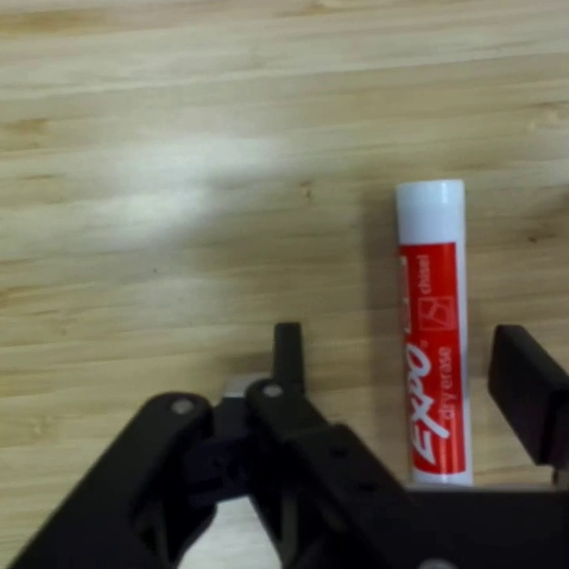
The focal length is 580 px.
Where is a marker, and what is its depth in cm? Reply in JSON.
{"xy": [435, 356], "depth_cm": 15.2}
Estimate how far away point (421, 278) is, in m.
0.151
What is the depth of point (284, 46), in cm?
15.5
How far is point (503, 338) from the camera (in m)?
0.160
